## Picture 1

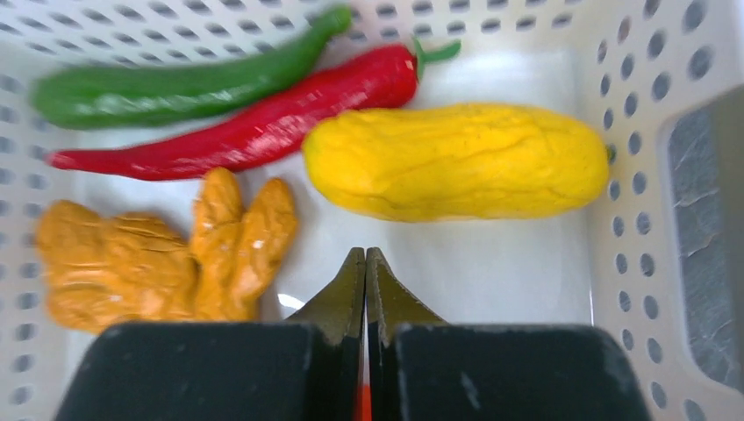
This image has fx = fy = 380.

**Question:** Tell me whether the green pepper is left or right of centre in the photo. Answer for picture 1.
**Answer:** Left

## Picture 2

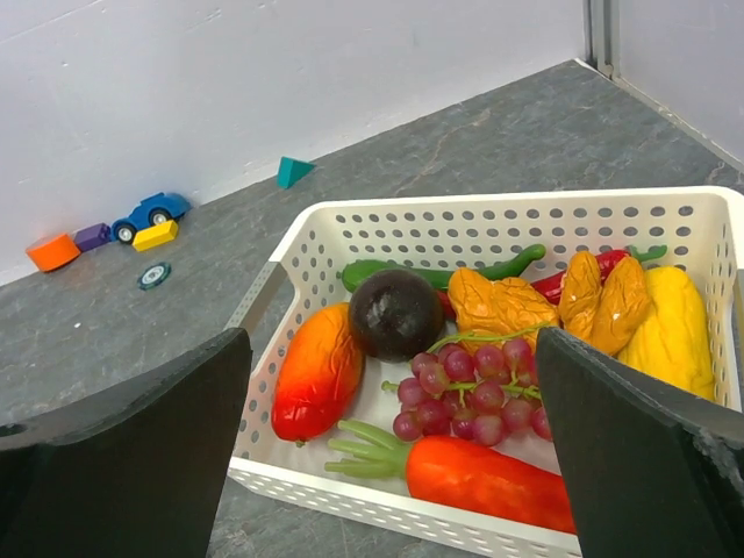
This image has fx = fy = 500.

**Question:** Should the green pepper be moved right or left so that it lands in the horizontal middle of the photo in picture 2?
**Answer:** Left

